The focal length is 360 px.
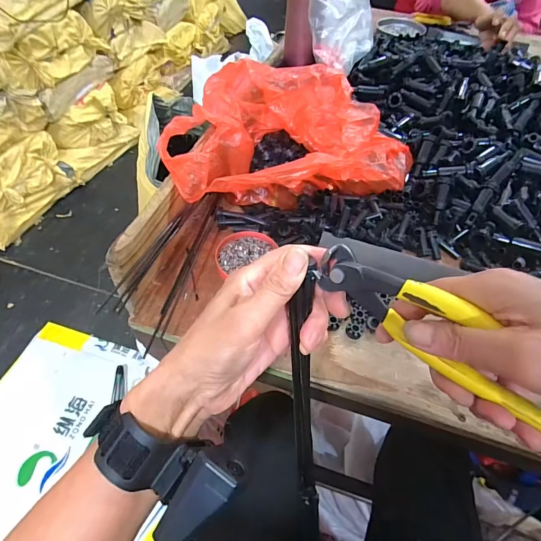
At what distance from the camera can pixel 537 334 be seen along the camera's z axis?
0.517ft

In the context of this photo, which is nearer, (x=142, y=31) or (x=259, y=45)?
(x=259, y=45)

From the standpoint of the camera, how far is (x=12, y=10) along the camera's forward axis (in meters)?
1.130

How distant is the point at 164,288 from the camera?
1.419 feet

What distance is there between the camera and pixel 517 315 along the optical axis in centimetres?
17.1

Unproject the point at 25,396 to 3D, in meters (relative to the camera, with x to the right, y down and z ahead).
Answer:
(-0.762, 0.392, 1.106)

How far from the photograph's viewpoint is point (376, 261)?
43.9cm

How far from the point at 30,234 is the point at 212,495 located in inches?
62.80

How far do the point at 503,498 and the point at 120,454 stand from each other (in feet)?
2.896

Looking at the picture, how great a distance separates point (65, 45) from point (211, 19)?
1246 mm

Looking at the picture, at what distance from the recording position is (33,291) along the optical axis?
4.272 feet

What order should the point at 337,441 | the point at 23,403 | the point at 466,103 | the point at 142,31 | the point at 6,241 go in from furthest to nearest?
the point at 142,31 > the point at 6,241 > the point at 23,403 > the point at 337,441 > the point at 466,103

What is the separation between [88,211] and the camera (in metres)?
1.596

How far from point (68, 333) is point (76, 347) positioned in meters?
0.059

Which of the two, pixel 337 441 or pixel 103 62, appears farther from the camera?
pixel 103 62

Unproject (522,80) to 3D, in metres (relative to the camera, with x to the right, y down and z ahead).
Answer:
(0.442, -0.334, 0.625)

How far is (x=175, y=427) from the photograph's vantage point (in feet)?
0.748

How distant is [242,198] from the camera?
501mm

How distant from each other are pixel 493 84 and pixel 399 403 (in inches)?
23.52

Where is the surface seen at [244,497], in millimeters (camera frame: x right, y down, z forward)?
(-27, 243, 381)

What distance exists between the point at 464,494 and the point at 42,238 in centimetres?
159.8

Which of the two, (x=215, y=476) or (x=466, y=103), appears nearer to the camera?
(x=215, y=476)

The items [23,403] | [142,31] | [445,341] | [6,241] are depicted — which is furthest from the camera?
[142,31]
